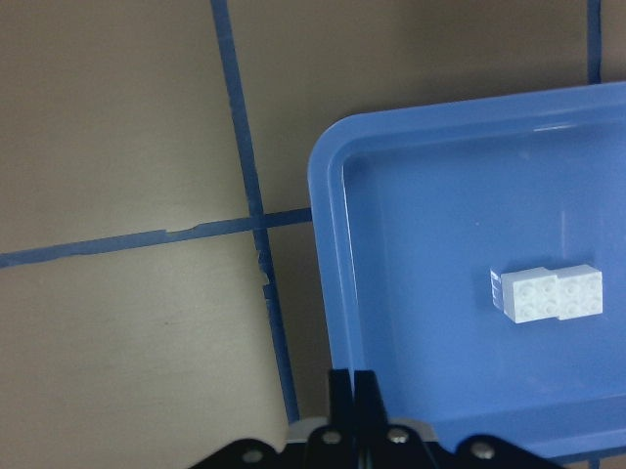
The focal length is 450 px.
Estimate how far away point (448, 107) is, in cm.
27.6
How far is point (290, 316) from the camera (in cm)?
33.5
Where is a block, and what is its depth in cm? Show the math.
Pixel: (529, 290)
Edges: (528, 270), (533, 319)
Apparent size = √((533 − 528)² + (319 − 270)²) = 49 px
Real size ≈ 3.5 cm
Distance from the camera = focal length × real size ÷ apparent size = 450 × 3.5 ÷ 49 = 32.1 cm
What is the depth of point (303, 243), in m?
0.323
